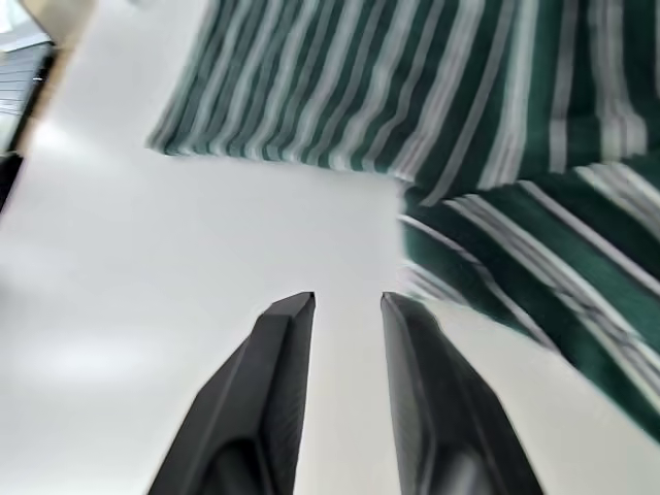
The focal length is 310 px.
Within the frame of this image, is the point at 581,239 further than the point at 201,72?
No

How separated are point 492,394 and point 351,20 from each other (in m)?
0.233

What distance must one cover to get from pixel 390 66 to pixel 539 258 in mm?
137

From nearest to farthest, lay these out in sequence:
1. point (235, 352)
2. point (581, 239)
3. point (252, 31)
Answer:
point (235, 352)
point (581, 239)
point (252, 31)

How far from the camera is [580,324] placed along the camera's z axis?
12.2 centimetres

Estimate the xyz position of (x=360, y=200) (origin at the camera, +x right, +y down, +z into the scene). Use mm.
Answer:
(13, -37, 168)

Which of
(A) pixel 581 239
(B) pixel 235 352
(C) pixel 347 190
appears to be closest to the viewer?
(B) pixel 235 352

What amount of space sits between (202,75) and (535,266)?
28.4 centimetres

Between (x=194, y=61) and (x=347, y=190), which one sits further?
(x=194, y=61)

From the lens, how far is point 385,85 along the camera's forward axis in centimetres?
18.3

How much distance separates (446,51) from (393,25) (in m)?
0.041

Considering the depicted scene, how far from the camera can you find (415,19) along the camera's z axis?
0.594 ft

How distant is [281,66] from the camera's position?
22.5 cm

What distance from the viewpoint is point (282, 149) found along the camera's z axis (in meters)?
0.208

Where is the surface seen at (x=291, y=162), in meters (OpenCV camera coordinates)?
(-0.029, -0.069, 0.201)

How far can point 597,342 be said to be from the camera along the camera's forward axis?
0.119m

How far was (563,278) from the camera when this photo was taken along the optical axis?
0.410ft

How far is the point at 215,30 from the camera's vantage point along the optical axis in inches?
10.47

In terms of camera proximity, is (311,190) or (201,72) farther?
(201,72)

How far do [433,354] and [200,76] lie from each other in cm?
29.7

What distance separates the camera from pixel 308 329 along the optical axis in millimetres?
83

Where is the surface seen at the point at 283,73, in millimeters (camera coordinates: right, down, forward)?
(-39, -140, 223)

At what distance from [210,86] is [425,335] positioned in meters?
0.275
